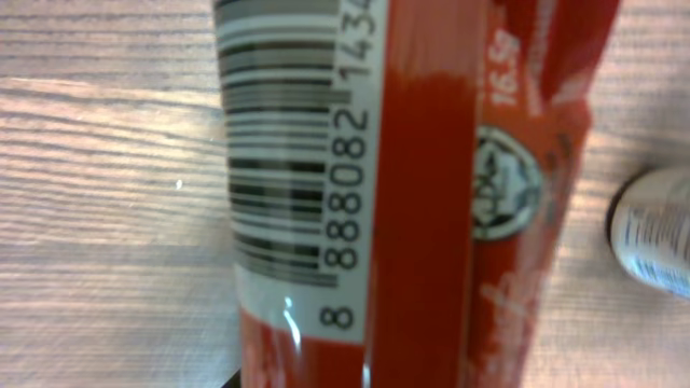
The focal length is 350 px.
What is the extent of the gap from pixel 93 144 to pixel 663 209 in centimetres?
27.6

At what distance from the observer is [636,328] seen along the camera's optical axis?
211mm

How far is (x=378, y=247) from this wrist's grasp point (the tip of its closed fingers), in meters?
0.056

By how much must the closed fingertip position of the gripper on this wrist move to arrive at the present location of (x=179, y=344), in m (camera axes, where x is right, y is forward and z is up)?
(-0.082, 0.078, -0.041)

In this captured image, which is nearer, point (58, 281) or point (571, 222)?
point (58, 281)

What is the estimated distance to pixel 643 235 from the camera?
181mm

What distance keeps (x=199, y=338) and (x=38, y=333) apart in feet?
0.239

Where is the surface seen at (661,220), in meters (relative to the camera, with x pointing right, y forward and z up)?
(0.158, 0.174, -0.013)

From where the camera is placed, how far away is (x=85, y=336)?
0.546 ft

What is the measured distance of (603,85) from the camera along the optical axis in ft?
0.612

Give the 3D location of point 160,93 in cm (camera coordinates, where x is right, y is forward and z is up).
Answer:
(-8.4, 15.6, 4.6)

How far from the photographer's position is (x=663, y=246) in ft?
0.561

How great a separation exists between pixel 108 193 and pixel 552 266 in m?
0.231

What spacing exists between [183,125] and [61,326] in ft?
0.367

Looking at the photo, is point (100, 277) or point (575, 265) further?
point (575, 265)

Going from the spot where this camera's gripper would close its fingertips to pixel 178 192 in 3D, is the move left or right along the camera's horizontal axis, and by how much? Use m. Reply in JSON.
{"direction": "left", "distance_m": 0.078}

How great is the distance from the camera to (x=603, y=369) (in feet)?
0.696

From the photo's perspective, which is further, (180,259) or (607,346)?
(607,346)

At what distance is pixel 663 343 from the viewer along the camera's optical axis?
216 mm

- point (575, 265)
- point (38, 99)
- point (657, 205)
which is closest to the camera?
point (38, 99)

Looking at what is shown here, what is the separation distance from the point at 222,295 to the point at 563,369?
20.2cm

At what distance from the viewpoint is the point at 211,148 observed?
0.534 ft

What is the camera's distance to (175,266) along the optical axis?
16.8 cm

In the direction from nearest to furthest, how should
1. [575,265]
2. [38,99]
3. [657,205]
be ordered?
[38,99]
[657,205]
[575,265]

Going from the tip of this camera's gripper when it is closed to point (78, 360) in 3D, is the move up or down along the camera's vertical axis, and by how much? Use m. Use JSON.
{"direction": "down", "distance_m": 0.046}

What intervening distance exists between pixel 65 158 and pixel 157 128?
0.042 meters

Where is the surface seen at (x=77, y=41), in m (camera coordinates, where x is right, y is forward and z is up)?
(-0.116, 0.149, 0.066)
